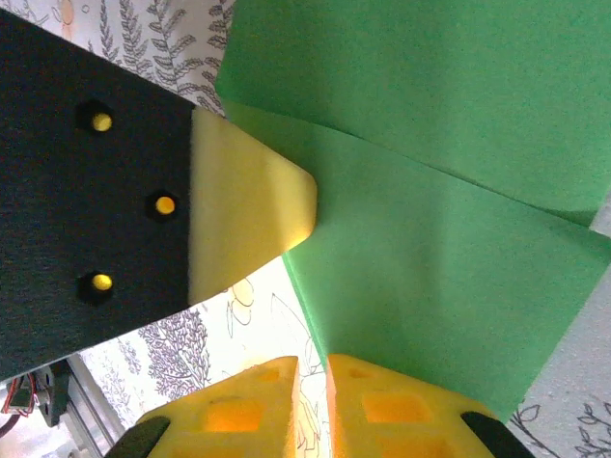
distance from the surface at (400, 230) to the surface at (299, 147)?
3.4 centimeters
Length of the straight line joining the surface at (184, 120) and the surface at (319, 279)?
5.3 centimeters
Is the surface at (379, 411) located more distant from the camera compared to the surface at (262, 67)? Yes or no?
no
How far from the surface at (262, 67) is the surface at (379, 411)?
8.7 centimeters
What's the distance to the surface at (400, 230) from the camera position?
8.3 centimeters
I'm trying to figure out if the surface at (67, 92) or the surface at (319, 279) is closer to the camera. Which?
the surface at (67, 92)
I need to know which of the surface at (299, 147) and the surface at (184, 120) is farther from the camera.
the surface at (299, 147)
